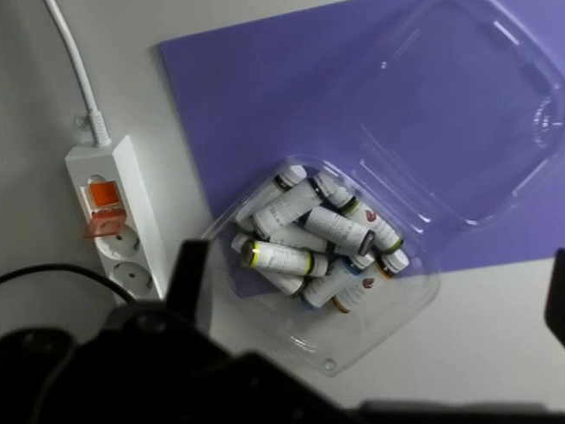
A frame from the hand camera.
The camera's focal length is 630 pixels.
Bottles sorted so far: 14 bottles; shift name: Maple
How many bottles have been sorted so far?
So far, 14 bottles have been sorted.
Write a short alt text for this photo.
Small labelled bottles piled in an open clear plastic container, next to a white power strip.
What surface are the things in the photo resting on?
They rest on a pale, whitish surface that is partly covered by a purple sheet.
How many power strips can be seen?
Just one
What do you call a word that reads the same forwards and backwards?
A palindrome
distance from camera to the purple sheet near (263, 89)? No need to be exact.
Approx. 53 centimeters.
